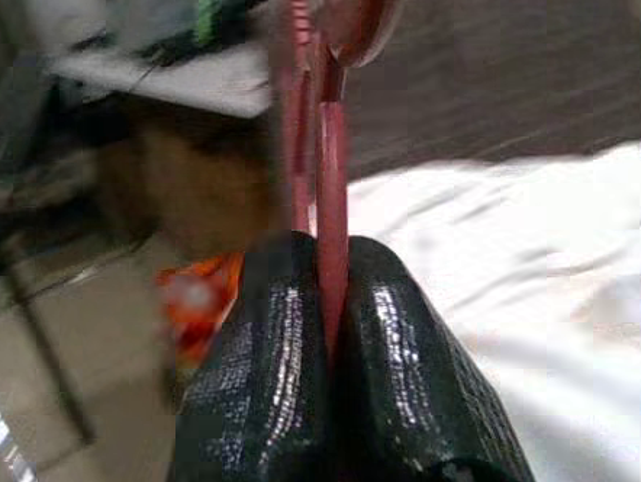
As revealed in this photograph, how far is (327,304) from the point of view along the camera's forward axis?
7.7 cm

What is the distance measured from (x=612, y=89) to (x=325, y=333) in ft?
1.866

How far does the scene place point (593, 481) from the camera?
0.190 metres

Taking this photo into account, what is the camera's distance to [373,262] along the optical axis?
79mm

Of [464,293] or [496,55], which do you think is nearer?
[464,293]

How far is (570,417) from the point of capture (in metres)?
0.203

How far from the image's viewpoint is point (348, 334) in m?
0.073

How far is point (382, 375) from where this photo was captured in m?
0.065

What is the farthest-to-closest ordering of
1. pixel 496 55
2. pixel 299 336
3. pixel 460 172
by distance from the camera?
pixel 496 55 > pixel 460 172 > pixel 299 336

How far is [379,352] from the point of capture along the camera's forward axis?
67 millimetres

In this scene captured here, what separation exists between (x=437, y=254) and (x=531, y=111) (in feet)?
1.095

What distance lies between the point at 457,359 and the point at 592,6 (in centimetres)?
58.0

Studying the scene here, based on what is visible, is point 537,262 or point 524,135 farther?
point 524,135

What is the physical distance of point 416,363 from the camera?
0.066 meters

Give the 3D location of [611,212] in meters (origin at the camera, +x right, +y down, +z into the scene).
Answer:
(0.152, -0.015, 0.325)

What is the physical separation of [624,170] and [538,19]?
266mm

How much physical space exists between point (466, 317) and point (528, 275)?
0.044 meters

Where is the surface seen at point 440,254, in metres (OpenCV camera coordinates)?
(0.056, 0.006, 0.289)

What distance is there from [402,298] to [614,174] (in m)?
0.311

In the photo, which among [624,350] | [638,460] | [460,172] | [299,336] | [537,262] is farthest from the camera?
[460,172]

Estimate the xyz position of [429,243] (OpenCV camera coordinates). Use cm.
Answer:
(5.2, 0.1, 29.5)

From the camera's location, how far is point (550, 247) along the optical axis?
0.299m

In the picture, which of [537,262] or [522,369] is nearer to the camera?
[522,369]
